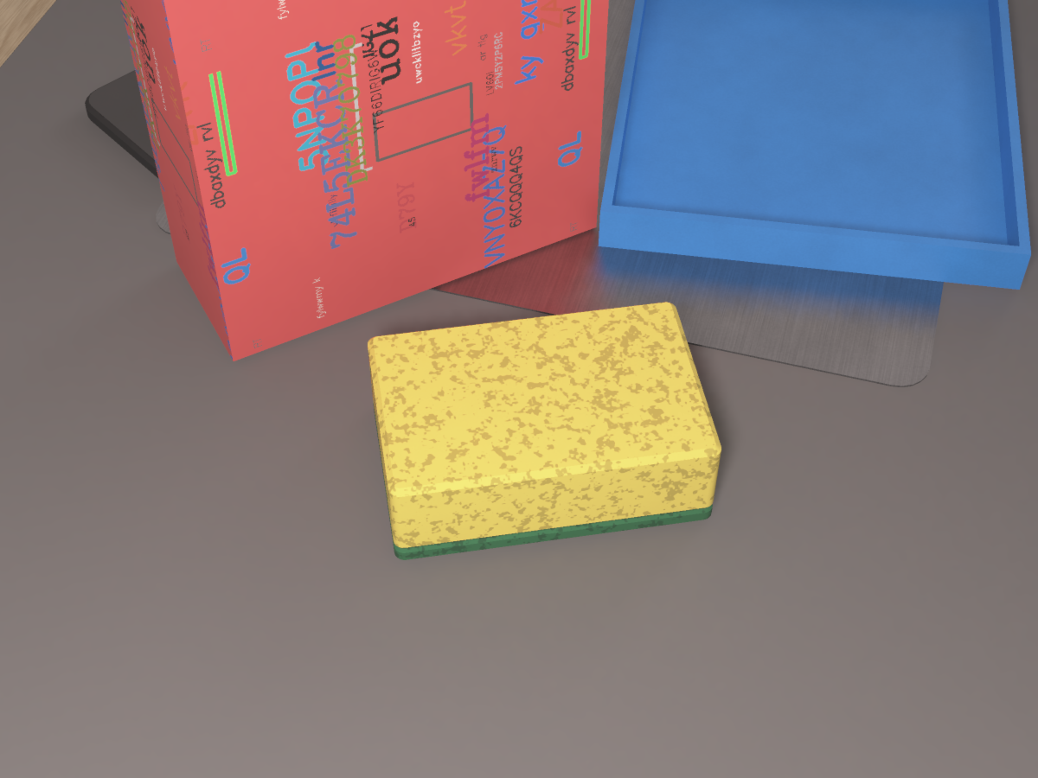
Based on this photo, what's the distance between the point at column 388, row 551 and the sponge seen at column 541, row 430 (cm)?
6.8 cm
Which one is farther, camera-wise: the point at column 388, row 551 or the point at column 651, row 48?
The point at column 651, row 48
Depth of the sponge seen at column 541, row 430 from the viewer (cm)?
53.4 cm
